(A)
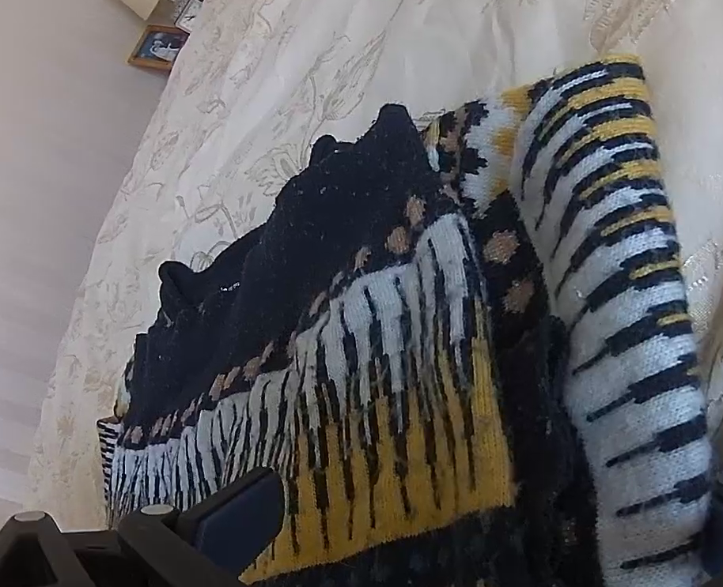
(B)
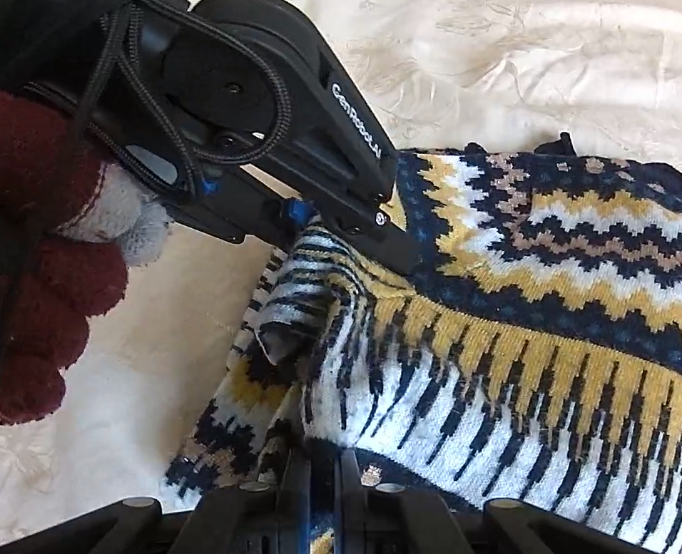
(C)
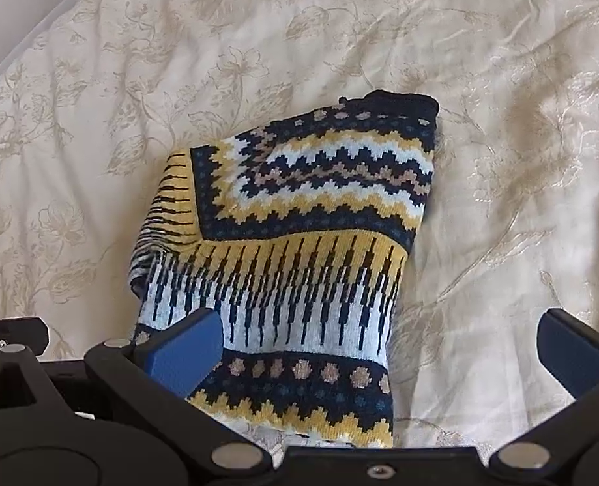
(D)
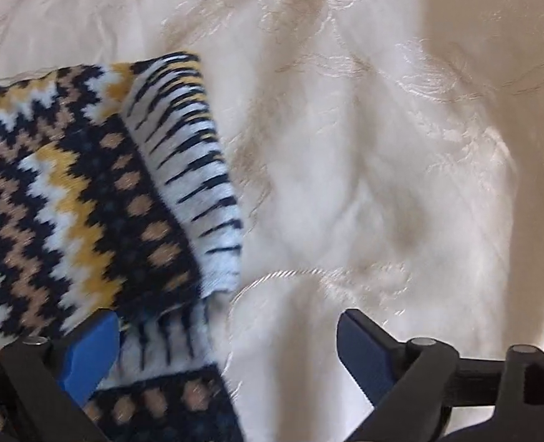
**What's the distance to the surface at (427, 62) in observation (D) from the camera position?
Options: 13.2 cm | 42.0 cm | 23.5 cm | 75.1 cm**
23.5 cm

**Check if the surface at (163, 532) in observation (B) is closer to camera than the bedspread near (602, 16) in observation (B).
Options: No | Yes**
Yes

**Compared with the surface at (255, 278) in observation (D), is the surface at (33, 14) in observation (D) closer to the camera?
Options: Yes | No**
No

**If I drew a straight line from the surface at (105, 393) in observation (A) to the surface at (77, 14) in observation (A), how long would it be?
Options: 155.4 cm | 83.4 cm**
155.4 cm

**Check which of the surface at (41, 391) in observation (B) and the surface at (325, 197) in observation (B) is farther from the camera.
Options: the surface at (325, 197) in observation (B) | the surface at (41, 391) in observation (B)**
the surface at (325, 197) in observation (B)

